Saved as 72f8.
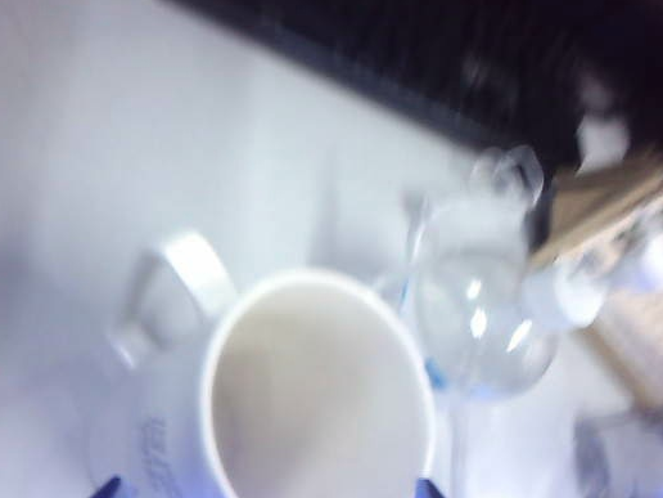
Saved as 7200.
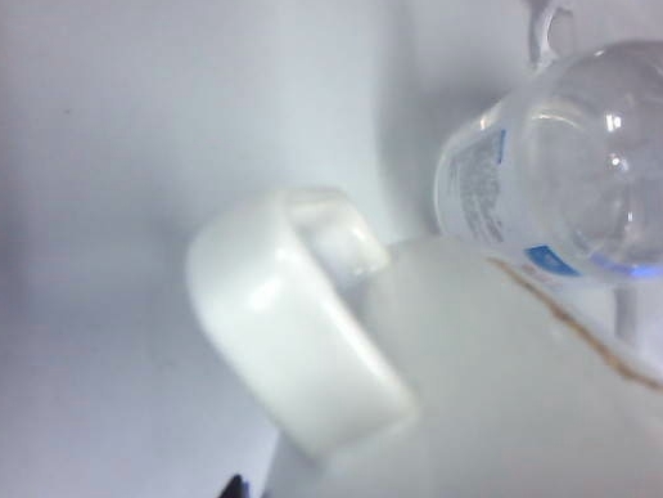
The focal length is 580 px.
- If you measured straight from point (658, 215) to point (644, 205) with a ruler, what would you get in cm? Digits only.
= 0.6
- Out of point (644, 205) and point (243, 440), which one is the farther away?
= point (243, 440)
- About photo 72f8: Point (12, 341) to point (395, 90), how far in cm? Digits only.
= 29.0
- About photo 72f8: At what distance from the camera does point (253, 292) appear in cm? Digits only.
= 17.1
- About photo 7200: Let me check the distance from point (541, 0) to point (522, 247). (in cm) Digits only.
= 14.8
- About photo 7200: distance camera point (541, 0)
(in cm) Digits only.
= 29.5
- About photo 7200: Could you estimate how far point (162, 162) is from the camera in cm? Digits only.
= 23.4
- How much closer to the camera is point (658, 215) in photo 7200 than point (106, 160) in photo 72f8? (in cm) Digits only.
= 9.8
